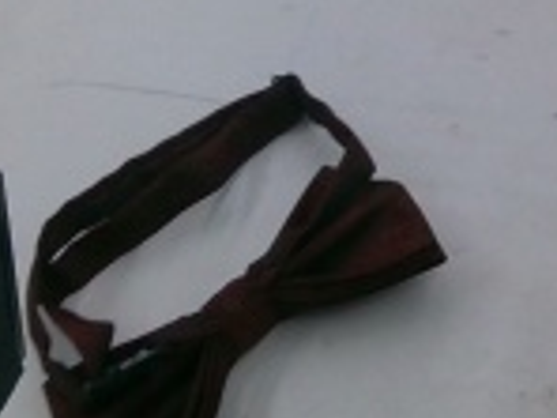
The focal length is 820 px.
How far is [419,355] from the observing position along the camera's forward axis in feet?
0.77

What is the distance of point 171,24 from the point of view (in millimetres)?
342

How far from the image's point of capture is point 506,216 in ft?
0.84

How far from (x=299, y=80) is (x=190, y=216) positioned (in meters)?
0.06

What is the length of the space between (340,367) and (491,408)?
44 millimetres

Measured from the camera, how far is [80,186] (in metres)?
0.30

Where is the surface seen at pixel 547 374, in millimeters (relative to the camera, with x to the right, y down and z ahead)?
(74, 45, 223)

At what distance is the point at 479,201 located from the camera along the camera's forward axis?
261 mm

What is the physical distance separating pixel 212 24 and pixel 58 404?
6.67 inches

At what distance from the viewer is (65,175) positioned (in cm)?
30.2

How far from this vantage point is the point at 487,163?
0.881ft

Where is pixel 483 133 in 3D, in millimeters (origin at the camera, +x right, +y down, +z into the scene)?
(71, -26, 276)

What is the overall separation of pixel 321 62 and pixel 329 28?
0.02 meters

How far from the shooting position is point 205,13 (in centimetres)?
34.2

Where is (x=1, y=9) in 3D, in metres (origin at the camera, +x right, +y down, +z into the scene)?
(-0.124, -0.090, 0.370)

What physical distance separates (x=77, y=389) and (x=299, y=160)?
107 mm

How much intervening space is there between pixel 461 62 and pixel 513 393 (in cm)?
12.9

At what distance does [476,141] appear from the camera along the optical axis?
275 millimetres
